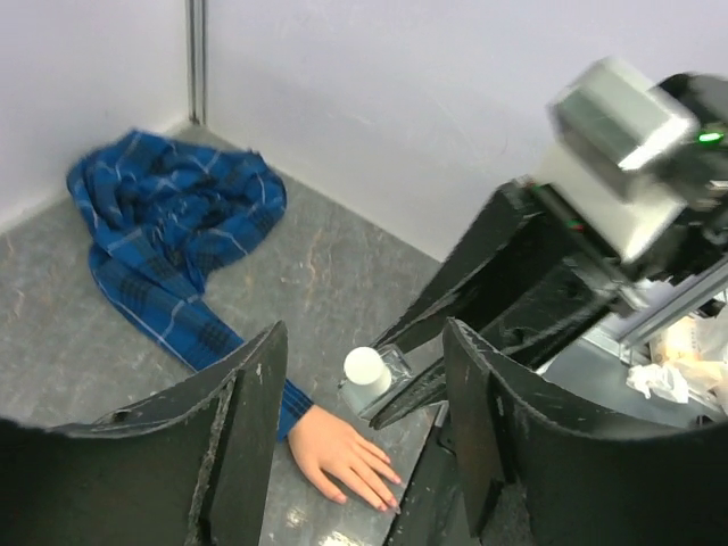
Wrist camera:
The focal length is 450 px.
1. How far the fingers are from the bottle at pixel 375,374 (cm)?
It's 4.1 centimetres.
